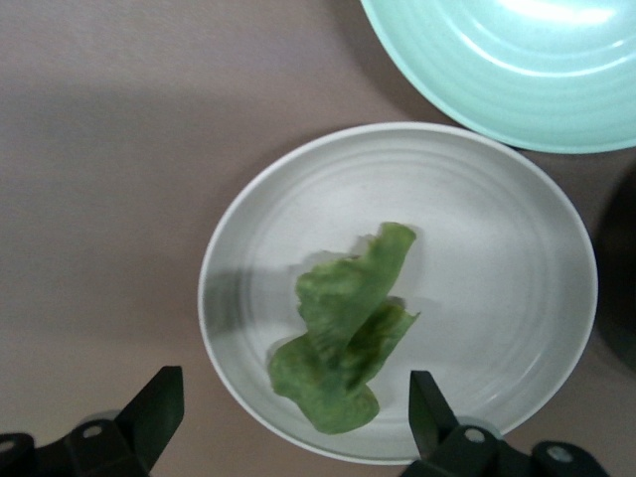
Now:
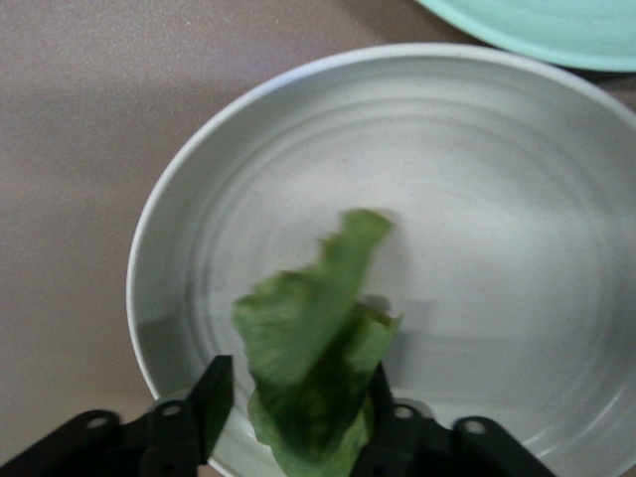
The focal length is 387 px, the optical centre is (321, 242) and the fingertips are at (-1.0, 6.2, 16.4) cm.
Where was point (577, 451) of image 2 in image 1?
[512, 397]
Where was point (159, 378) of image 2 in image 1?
[211, 325]
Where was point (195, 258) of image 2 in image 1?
[247, 248]
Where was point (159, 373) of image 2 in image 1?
[211, 322]
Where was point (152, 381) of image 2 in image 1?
[205, 325]
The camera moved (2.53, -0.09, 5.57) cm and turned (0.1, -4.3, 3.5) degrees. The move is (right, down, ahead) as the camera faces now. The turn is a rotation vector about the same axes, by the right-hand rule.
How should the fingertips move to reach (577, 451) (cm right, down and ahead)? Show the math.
Same point in image 1: (512, 397)
Lens distortion: small
Without the rotation = (512, 397) rotated by (-0.1, 4.3, -3.5) degrees = (559, 391)
Disparity in y = 391 - 451 = -60 px
Pixels from centre = 391 - 242 = 149 px
Depth = (focal length * move down - pixels from centre * move ahead) / disparity = (387 * (-0.09) - 149 * 5.57) / (-60) = (-34.83 - 829.93) / (-60) = -864.76 / (-60) = 14.4 cm
Right of the camera ≈ 9.7 cm
Down from the camera ≈ 7.9 cm
Offset = (right, down, depth) - fingertips = (9.7, 7.9, 14.4) - (-1.0, 6.2, 16.4) = (10.7, 1.7, -2.0) cm
If I closed now, would that point be between the fingertips? no
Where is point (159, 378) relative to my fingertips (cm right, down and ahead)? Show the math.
Same point in image 1: (211, 325)
Lens distortion: small
Without the rotation = (211, 325) rotated by (-0.1, 4.3, -3.5) degrees = (247, 330)
Disparity in x = 247 - 159 = 88 px
Pixels from centre = 247 - 321 = -74 px
Depth = (focal length * move right - pixels from centre * move ahead) / disparity = (387 * 2.53 - (-74) * 5.57) / 88 = (979.11 - (-412.18)) / 88 = 1391.29 / 88 = 15.8 cm
Right of the camera = (x - centre x) * depth / focal length = (159 - 321) * 15.8 / 387 = -6.6 cm
Down from the camera = (y - centre y) * depth / focal length = (378 - 242) * 15.8 / 387 = 5.6 cm
Offset = (right, down, depth) - fingertips = (-6.6, 5.6, 15.8) - (-1.0, 6.2, 16.4) = (-5.6, -0.6, -0.6) cm
If I closed now, would that point be between the fingertips? no
